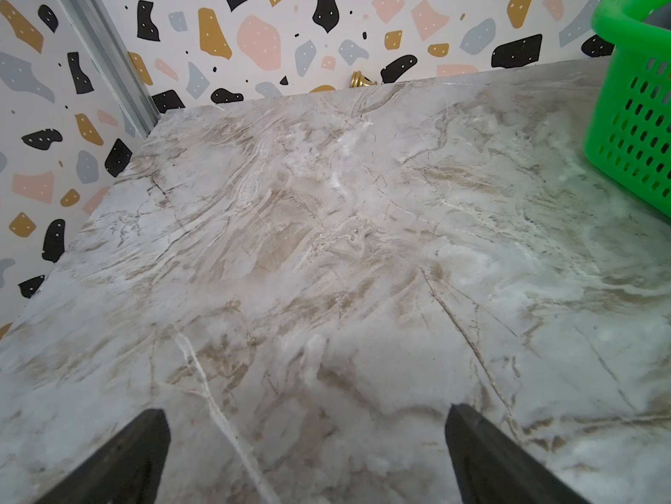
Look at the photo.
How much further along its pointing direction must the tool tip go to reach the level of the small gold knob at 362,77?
38.6 cm
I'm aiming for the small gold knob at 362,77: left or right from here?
Right
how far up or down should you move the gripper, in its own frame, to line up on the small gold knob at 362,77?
Up 11.4 cm
